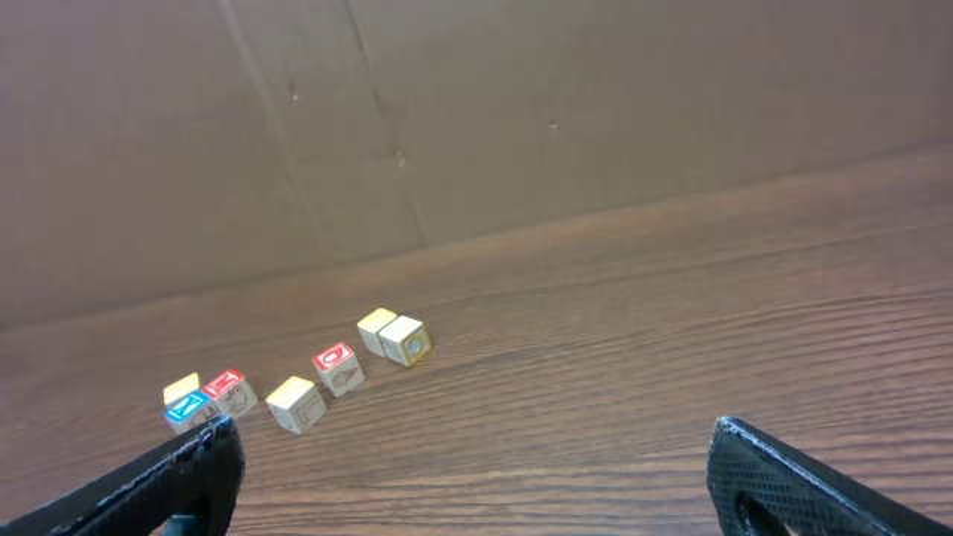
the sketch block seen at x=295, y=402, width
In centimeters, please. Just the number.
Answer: 3.8
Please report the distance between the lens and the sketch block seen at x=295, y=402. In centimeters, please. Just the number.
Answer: 38.0
